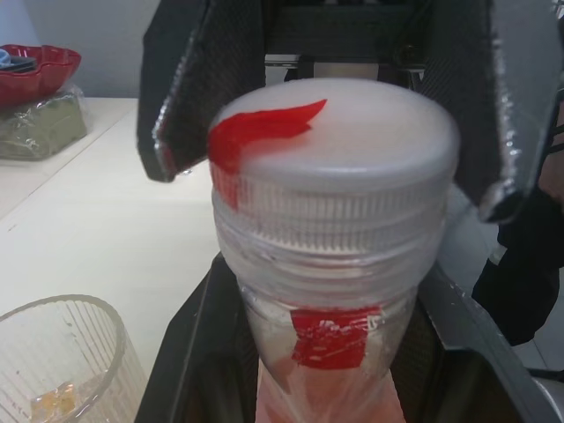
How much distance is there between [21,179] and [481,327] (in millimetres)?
511

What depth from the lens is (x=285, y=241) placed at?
4.9 cm

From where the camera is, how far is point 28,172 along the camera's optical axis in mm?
434

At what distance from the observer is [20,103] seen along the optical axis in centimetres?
43.9

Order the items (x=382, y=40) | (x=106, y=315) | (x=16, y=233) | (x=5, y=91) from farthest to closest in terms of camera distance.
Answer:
1. (x=5, y=91)
2. (x=16, y=233)
3. (x=106, y=315)
4. (x=382, y=40)

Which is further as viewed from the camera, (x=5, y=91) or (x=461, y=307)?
(x=5, y=91)

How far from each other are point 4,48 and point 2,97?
0.209m

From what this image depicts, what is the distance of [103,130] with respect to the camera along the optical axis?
1.776 feet

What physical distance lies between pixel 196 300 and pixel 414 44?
0.077 meters

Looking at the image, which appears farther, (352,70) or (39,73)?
(39,73)

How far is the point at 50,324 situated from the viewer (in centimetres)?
15.9

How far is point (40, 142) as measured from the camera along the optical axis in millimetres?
449

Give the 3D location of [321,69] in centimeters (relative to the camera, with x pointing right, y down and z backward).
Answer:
(1.1, -4.0, -9.9)

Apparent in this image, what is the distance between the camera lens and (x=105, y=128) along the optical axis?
551mm

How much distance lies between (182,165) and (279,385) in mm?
44

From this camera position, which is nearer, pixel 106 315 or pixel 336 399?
pixel 336 399

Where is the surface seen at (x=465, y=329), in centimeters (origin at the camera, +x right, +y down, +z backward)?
(3.0, 1.9, -5.6)

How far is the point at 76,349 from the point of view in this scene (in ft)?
0.541

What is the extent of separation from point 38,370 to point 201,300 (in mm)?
155

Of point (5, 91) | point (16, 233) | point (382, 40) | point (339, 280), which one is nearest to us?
point (339, 280)

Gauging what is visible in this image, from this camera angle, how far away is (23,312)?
0.154 m

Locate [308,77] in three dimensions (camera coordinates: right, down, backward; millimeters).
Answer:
(7, -39, -102)
